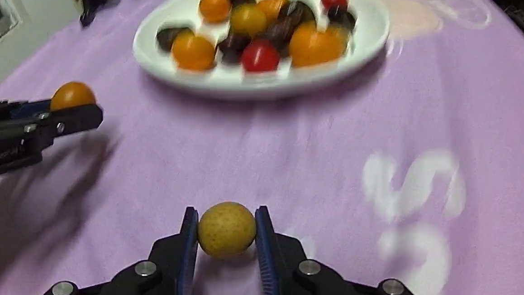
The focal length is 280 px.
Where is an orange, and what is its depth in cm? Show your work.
Position in the image: (192, 52)
Edge pixels: (171, 48), (215, 55)
Size in the image = sqrt((215 - 171)^2 + (55 - 48)^2) = 45 px
True size: about 3.8 cm
Distance from the camera = focal length * true size / size in the image = 280 * 3.8 / 45 = 23.6 cm
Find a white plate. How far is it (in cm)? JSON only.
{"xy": [225, 81], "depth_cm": 17.9}
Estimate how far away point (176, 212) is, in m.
0.164
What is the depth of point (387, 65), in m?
0.212
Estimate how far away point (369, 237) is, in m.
0.128
